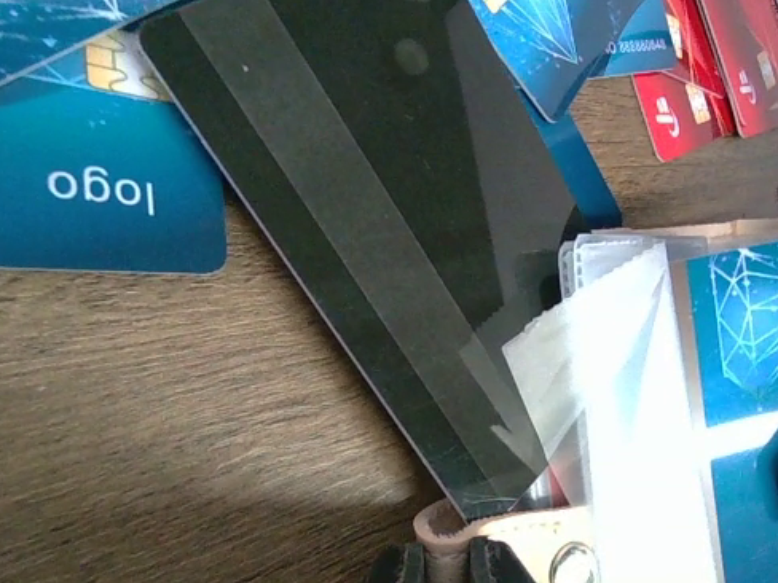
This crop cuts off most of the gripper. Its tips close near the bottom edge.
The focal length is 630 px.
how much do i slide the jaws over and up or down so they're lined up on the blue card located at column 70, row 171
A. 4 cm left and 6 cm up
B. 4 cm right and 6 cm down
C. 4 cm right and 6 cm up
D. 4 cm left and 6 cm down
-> A
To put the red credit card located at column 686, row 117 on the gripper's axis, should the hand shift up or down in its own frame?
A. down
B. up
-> B
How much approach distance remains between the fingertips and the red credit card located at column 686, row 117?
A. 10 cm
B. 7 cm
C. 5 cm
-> A
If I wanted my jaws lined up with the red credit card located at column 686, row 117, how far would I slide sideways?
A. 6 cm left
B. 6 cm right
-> B
